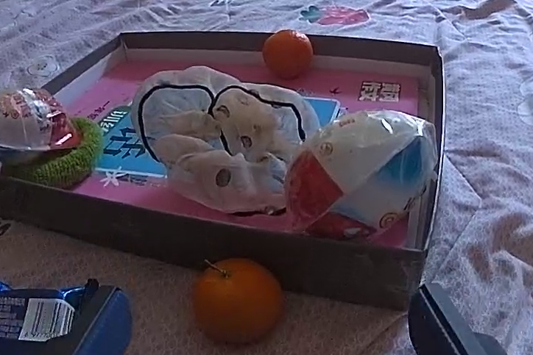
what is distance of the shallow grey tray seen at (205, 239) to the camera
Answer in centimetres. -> The depth of the shallow grey tray seen at (205, 239) is 20.0 centimetres.
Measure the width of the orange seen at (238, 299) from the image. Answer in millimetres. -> The breadth of the orange seen at (238, 299) is about 38 millimetres.
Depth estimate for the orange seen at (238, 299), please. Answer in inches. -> From where the picture was taken, the orange seen at (238, 299) is about 6.9 inches away.
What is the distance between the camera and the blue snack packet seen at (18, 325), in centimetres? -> Along the camera's viewing axis, the blue snack packet seen at (18, 325) is 17.0 centimetres out.
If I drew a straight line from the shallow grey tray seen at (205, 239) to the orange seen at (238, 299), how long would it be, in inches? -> A string stretched from the shallow grey tray seen at (205, 239) to the orange seen at (238, 299) would measure 1.4 inches.
